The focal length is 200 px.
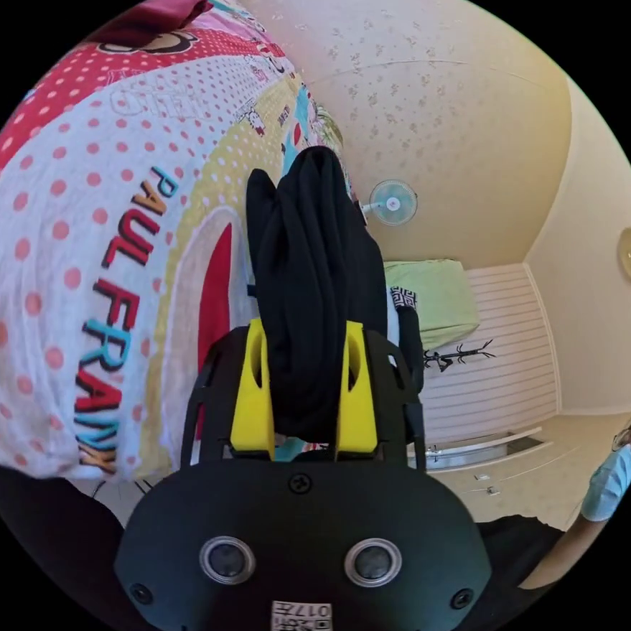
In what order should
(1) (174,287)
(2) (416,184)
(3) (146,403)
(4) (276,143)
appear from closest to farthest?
1. (3) (146,403)
2. (1) (174,287)
3. (4) (276,143)
4. (2) (416,184)

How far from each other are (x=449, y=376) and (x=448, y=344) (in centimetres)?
37.9

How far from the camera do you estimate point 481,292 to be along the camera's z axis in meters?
2.146

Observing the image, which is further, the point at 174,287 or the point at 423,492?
the point at 174,287

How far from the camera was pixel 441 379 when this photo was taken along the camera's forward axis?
6.694ft

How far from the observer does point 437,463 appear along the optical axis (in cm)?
141.1

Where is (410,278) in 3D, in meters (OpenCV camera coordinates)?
(1.160, -0.452, 2.292)

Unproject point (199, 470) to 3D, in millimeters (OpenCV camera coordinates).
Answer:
(-34, 45, 42)

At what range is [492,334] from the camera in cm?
192.4

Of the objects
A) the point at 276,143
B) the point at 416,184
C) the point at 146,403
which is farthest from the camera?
the point at 416,184

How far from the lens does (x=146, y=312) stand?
0.081 metres

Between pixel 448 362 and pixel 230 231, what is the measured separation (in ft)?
8.508

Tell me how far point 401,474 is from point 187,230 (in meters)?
0.164

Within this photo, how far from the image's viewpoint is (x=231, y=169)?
16.5 centimetres

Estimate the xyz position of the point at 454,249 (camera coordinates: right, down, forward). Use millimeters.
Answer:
(1697, -820, 2066)

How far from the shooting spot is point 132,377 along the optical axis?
0.069 meters

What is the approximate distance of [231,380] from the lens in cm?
7.9

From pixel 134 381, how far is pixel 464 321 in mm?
2596

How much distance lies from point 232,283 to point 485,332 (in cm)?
283.2

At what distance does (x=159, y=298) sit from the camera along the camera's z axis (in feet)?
0.291

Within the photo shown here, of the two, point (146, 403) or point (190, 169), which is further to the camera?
point (190, 169)

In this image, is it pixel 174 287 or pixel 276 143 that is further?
pixel 276 143

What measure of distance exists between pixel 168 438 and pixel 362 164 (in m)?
1.835
